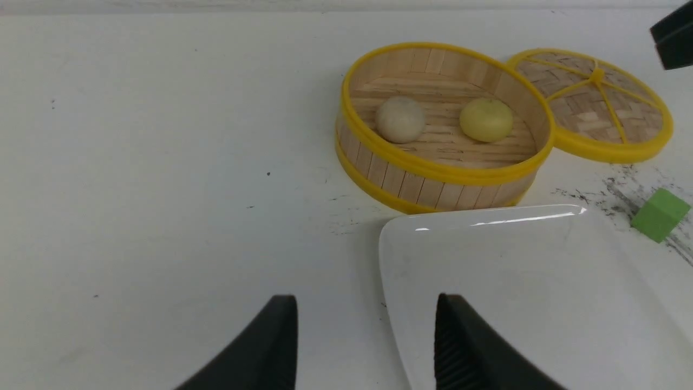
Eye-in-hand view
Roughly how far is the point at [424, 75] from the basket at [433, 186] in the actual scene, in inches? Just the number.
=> 8.1
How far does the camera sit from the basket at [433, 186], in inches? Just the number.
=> 17.8
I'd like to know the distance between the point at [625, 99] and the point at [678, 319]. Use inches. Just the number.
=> 11.8
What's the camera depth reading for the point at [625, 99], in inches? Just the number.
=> 24.4
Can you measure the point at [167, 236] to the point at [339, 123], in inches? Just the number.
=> 7.9
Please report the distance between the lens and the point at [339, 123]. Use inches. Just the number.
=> 19.8
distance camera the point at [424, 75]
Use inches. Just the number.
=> 23.7
